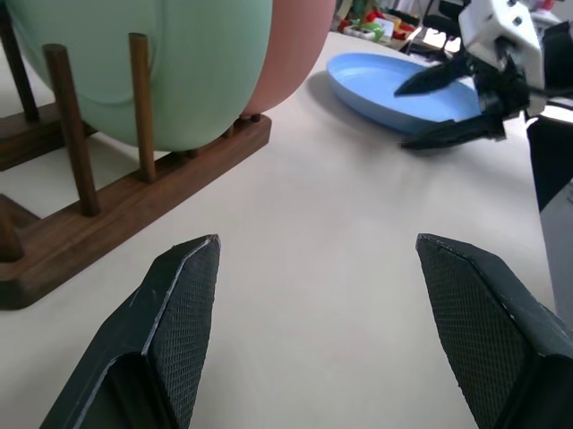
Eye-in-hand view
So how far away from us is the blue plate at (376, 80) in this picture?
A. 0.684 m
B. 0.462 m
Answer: B
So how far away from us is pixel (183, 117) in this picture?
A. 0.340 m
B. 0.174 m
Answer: B
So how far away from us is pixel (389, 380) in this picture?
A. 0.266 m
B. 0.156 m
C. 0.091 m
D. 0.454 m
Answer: B
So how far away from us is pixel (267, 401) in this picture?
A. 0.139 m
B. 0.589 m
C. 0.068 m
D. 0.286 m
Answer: A
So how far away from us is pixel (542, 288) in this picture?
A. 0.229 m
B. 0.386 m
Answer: A
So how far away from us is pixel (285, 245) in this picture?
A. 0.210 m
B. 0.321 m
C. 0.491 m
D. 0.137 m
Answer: A
